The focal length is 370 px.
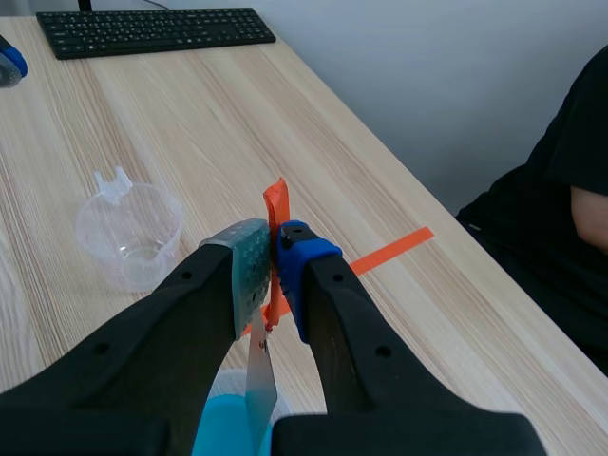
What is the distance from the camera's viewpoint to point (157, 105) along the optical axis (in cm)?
57.7

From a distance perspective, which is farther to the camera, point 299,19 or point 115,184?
point 299,19

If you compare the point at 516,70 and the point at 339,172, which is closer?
the point at 339,172

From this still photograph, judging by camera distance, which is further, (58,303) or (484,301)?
(484,301)

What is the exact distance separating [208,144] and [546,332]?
554 mm

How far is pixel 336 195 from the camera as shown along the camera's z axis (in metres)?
0.562

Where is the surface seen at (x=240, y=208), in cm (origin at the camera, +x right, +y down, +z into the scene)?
(-9.2, -2.3, 49.9)

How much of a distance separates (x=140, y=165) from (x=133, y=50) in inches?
10.64

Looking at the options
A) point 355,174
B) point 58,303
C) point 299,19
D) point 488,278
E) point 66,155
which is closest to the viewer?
point 58,303

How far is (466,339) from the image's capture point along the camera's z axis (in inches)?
18.47

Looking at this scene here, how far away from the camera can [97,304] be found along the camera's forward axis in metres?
0.377

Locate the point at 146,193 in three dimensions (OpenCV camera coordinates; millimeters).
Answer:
(-166, -33, 377)

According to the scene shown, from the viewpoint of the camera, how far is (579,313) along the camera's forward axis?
0.707 m

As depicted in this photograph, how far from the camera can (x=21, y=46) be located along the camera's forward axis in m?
0.578

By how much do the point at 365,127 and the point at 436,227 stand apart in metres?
0.233

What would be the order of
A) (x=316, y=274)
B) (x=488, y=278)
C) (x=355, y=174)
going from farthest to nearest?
(x=355, y=174), (x=488, y=278), (x=316, y=274)

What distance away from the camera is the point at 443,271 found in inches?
20.77

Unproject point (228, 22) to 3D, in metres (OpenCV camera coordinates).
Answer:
(-0.167, -0.420, 0.760)

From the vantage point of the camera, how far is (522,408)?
17.02 inches

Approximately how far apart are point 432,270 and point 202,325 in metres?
0.481

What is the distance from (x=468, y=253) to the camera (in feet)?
1.848

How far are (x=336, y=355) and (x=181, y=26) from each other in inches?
31.20

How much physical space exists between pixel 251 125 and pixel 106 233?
0.303m
